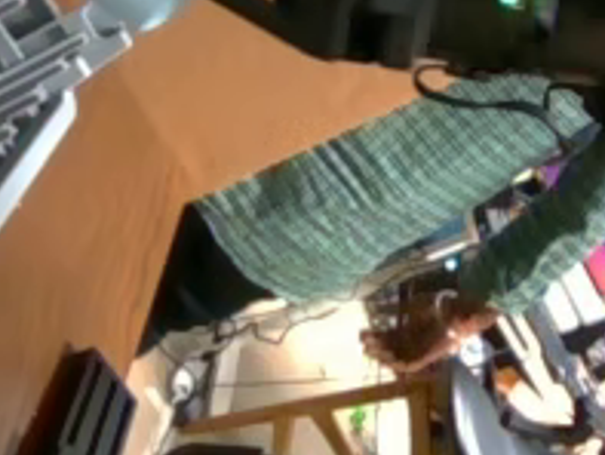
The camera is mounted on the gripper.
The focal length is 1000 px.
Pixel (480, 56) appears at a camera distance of 0.38 m.
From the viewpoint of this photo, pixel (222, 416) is 2.51 m away.
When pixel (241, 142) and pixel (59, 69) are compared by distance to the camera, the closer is pixel (59, 69).
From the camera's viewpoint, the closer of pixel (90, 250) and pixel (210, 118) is pixel (90, 250).
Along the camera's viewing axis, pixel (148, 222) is 0.92 m out.
